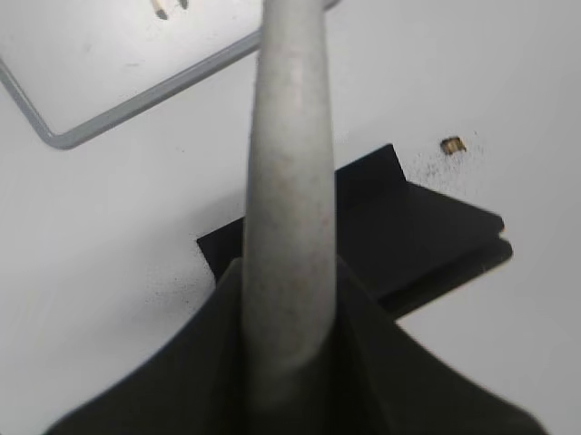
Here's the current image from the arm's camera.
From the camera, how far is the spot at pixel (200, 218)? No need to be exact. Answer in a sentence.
The spot at pixel (200, 218) lies at roughly 31 centimetres from the camera.
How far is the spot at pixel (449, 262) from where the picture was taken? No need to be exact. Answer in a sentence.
Measured from the camera, the spot at pixel (449, 262) is 21 centimetres away.
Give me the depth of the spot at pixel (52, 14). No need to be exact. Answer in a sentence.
The range from the camera to the spot at pixel (52, 14) is 27 centimetres.
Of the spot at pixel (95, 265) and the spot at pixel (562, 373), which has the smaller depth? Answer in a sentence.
Of the two, the spot at pixel (95, 265) and the spot at pixel (562, 373), the one nearest the camera is the spot at pixel (95, 265).
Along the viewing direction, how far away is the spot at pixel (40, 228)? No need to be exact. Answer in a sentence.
From where the picture was taken, the spot at pixel (40, 228) is about 30 centimetres away.
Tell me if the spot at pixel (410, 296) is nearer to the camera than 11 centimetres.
no
